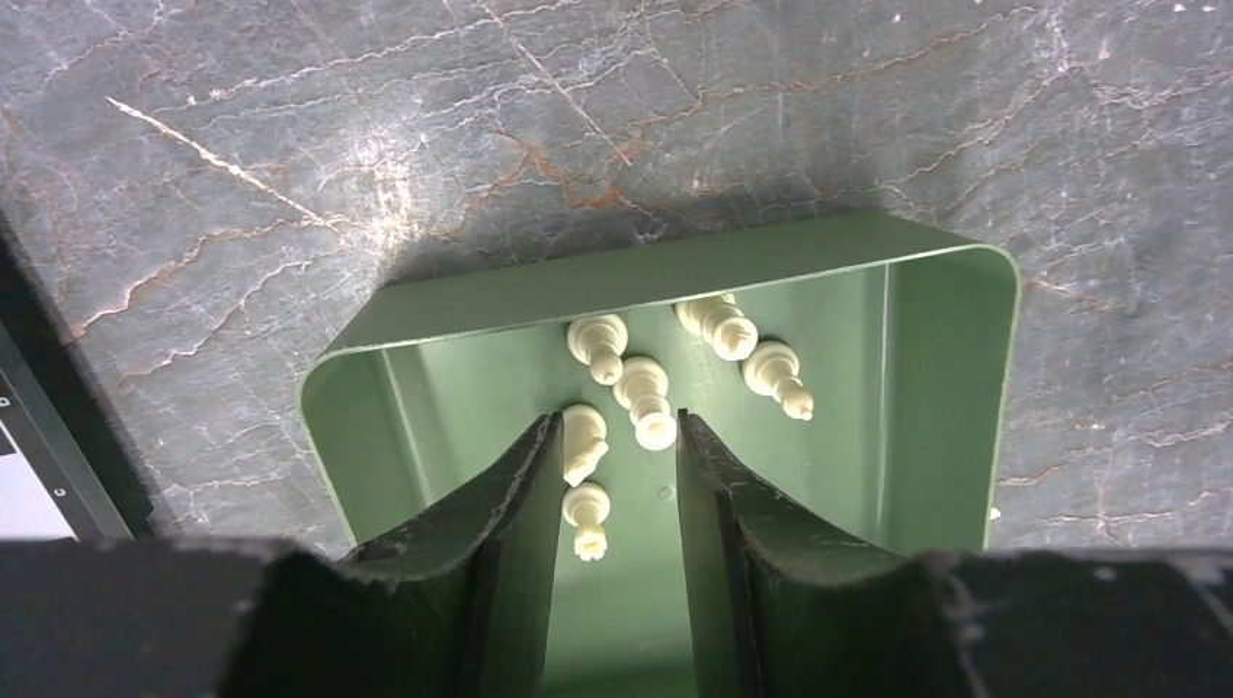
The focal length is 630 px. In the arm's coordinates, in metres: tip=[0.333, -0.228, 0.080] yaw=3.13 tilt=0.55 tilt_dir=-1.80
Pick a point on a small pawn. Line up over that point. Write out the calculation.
Small pawn: pixel (772, 364)
Spot straight below the gripper: (603, 373)
Gap right in the picture ≈ 0.060 m
Gap up in the picture ≈ -0.008 m
Picture right, in the arm's axes = (cos(yaw), sin(yaw)) = (cos(3.13), sin(3.13)) = (-1.000, 0.012)
Picture up, in the arm's axes = (-sin(yaw), cos(yaw)) = (-0.012, -1.000)
Move = gap right × picture right + gap up × picture up = 0.060 × (-1.000, 0.012) + (-0.008) × (-0.012, -1.000) = (-0.060, 0.009) m
New position = tip + move = (0.333, -0.228) + (-0.060, 0.009) = (0.273, -0.219) m
Length of the move = √((-0.060)² + 0.009²) = 0.061 m
Lined up before the move (within 0.02 m)? 0.061 ≥ 0.02, so no
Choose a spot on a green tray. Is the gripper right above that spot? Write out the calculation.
Green tray: pixel (880, 291)
Spot straight below the gripper: (603, 373)
Gap right in the picture ≈ 0.101 m
Gap up in the picture ≈ 0.013 m
Picture right, in the arm's axes = (cos(yaw), sin(yaw)) = (cos(3.13), sin(3.13)) = (-1.000, 0.012)
Picture up, in the arm's axes = (-sin(yaw), cos(yaw)) = (-0.012, -1.000)
Move = gap right × picture right + gap up × picture up = 0.101 × (-1.000, 0.012) + 0.013 × (-0.012, -1.000) = (-0.101, -0.012) m
New position = tip + move = (0.333, -0.228) + (-0.101, -0.012) = (0.232, -0.240) m
Length of the move = √((-0.101)² + (-0.012)²) = 0.102 m
Lined up (within 0.02 m)? 0.102 ≥ 0.02, so no
